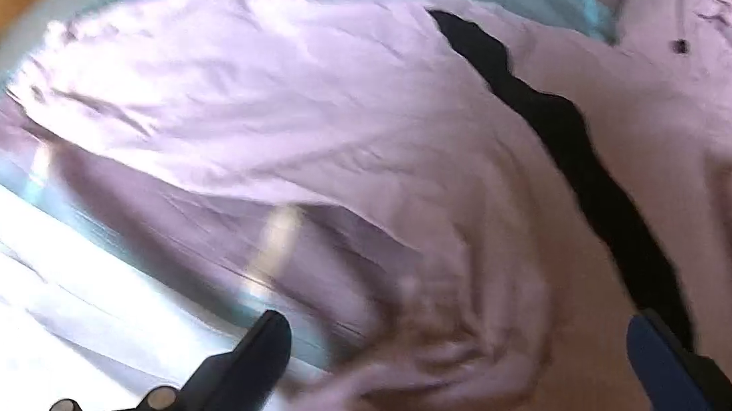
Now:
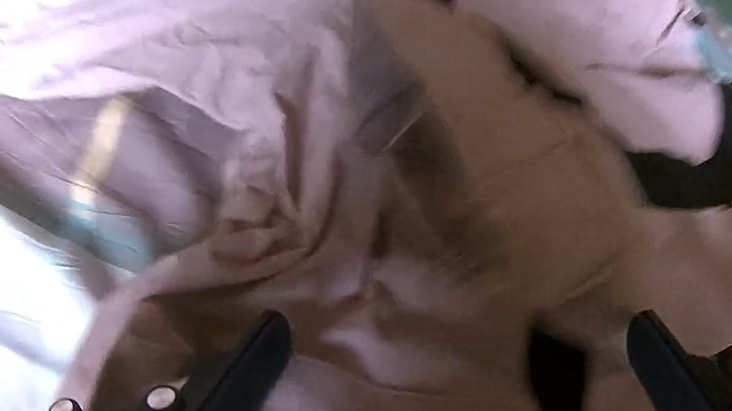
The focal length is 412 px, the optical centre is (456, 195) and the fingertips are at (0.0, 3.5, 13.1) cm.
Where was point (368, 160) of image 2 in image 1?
[539, 285]
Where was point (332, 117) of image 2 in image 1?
[506, 247]
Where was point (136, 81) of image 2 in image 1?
[317, 198]
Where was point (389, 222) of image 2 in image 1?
[553, 336]
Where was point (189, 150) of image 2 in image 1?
[360, 259]
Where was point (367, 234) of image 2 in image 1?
[537, 348]
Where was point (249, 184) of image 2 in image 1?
[434, 301]
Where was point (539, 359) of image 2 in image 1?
out of view
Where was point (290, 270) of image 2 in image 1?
[478, 376]
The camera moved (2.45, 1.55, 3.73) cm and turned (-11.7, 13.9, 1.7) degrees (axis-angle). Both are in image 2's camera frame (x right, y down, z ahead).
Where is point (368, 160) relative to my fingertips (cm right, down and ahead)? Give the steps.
Same point in image 1: (539, 285)
Lens distortion: too large to triangulate
Depth: about 15.6 cm
Right of the camera = (x - centre x) * depth / focal length = (368 - 456) * 15.6 / 412 = -3.3 cm
Down from the camera = (y - centre y) * depth / focal length = (160 - 195) * 15.6 / 412 = -1.3 cm
Offset = (right, down, depth) - fingertips = (-3.3, -1.3, 15.6) - (0.0, 3.5, 13.1) = (-3.3, -4.8, 2.5) cm
Would closing now pinch that exact spot? no
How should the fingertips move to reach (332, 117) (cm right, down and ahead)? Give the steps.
Same point in image 1: (506, 247)
Lens distortion: too large to triangulate
Depth: about 15.7 cm
Right of the camera: about -5.0 cm
Down from the camera: about -3.1 cm
Offset = (right, down, depth) - fingertips = (-5.0, -3.1, 15.7) - (0.0, 3.5, 13.1) = (-5.0, -6.6, 2.6) cm
Would closing now pinch that exact spot? no
